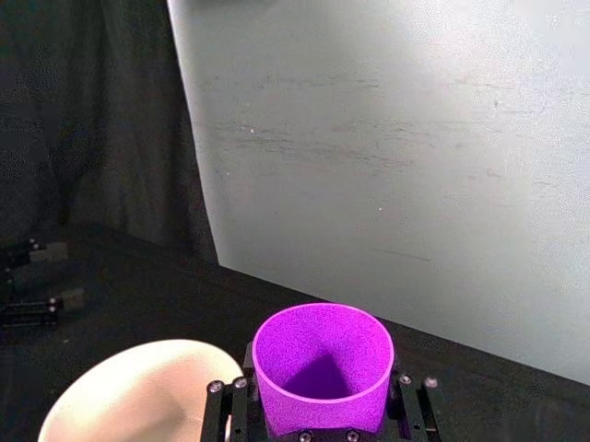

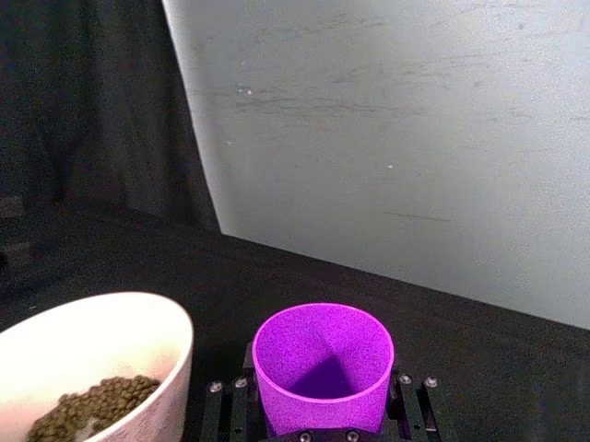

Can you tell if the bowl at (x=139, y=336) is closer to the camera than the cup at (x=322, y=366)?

no

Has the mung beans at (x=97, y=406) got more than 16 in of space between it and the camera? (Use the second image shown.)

no

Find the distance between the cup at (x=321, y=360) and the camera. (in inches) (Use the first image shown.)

6.4 in from the camera.

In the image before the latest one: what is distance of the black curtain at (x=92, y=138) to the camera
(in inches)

It's 31.5 in away.

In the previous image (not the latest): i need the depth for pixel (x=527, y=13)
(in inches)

Around 20.1 in.

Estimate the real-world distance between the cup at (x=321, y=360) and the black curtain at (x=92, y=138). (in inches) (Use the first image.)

My estimate is 32.5 in.

